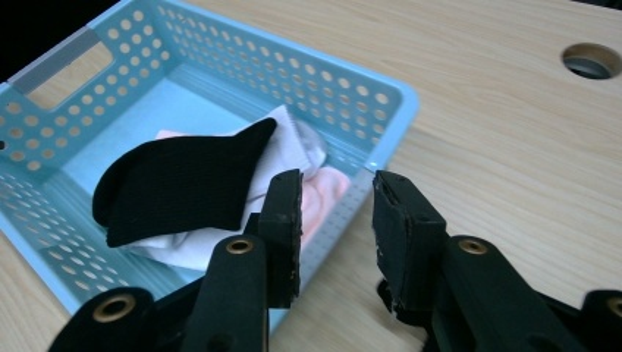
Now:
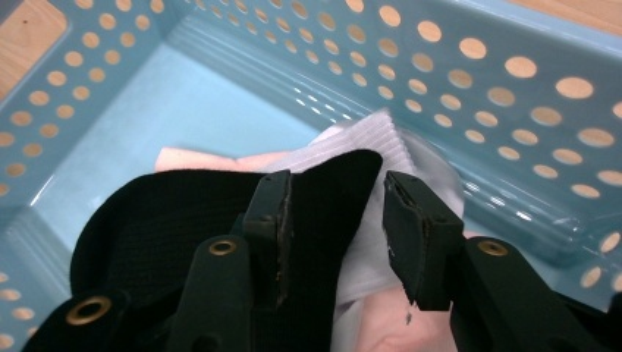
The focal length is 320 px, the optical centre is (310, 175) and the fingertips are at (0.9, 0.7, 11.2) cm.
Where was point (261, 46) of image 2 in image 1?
[226, 80]
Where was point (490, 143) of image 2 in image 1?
[338, 123]
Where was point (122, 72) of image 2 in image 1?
[137, 92]
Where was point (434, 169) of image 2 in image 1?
[311, 137]
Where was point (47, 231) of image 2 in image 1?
[73, 183]
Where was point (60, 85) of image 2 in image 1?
[100, 94]
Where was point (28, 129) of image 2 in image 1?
[75, 117]
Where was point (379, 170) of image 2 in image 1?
[275, 131]
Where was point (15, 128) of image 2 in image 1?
[69, 115]
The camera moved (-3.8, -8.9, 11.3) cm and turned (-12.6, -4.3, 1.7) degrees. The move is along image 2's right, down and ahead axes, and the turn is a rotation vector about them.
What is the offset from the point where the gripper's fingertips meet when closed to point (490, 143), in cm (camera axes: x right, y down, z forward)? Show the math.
Same point in image 1: (338, 123)
Lens distortion: small
With the camera's turn undone = (338, 123) rotated by (12.6, 4.3, -1.7) degrees = (362, 45)
Parallax in x = 362 - 490 = -128 px
Pixels from centre = 362 - 310 = 52 px
Depth = (focal length * move right - pixels from centre * move ahead) / parallax = (320 * (-3.8) - 52 * 11.3) / (-128) = (-1216 - 587.6) / (-128) = -1803.6 / (-128) = 14.1 cm
Right of the camera = (x - centre x) * depth / focal length = (490 - 310) * 14.1 / 320 = 7.9 cm
Down from the camera = (y - centre y) * depth / focal length = (143 - 175) * 14.1 / 320 = -1.4 cm
Offset = (right, down, depth) - fingertips = (7.9, -1.4, 14.1) - (0.9, 0.7, 11.2) = (7.0, -2.1, 2.9) cm
Is that point where the fingertips would close? no
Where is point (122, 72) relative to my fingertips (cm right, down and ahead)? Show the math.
Same point in image 1: (137, 92)
Lens distortion: small
With the camera's turn undone = (137, 92) rotated by (12.6, 4.3, -1.7) degrees = (151, 21)
Parallax in y = 21 - 72 = -51 px
Pixels from centre = 21 - 175 = -154 px
Depth = (focal length * move down - pixels from centre * move ahead) / parallax = (320 * (-8.9) - (-154) * 11.3) / (-51) = (-2848 - (-1740.2)) / (-51) = -1107.8 / (-51) = 21.7 cm
Right of the camera = (x - centre x) * depth / focal length = (122 - 310) * 21.7 / 320 = -12.7 cm
Down from the camera = (y - centre y) * depth / focal length = (72 - 175) * 21.7 / 320 = -7.0 cm
Offset = (right, down, depth) - fingertips = (-12.7, -7.0, 21.7) - (0.9, 0.7, 11.2) = (-13.6, -7.7, 10.5) cm
Is that point where the fingertips would close? no
